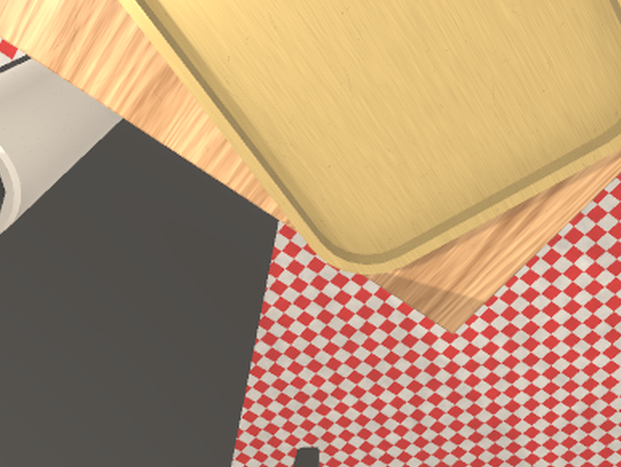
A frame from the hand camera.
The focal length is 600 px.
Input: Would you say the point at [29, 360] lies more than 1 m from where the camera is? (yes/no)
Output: no
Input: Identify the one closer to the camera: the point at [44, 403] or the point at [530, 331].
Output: point at [44, 403]
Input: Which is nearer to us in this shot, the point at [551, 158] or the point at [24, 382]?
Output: point at [551, 158]
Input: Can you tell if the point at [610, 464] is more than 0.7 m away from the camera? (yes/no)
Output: yes
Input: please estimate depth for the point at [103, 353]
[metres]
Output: 0.719
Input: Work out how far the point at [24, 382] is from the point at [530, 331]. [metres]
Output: 1.301
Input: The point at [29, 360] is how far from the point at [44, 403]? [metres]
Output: 0.052
